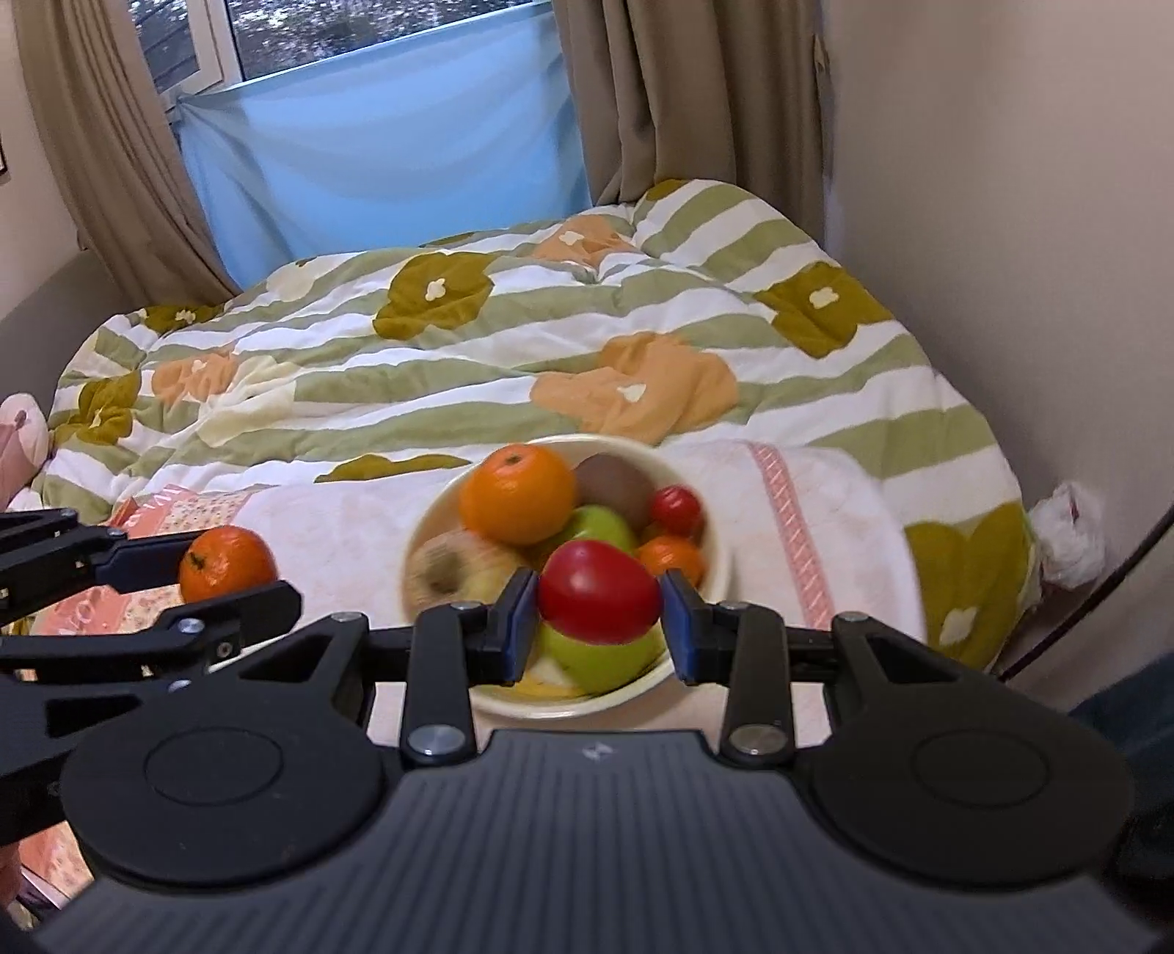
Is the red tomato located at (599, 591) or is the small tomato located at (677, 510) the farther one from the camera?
The small tomato.
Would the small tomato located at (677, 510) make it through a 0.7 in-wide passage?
No.
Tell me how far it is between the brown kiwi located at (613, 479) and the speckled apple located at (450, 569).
Approx. 4.7 in.
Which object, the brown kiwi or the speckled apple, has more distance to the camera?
The brown kiwi.
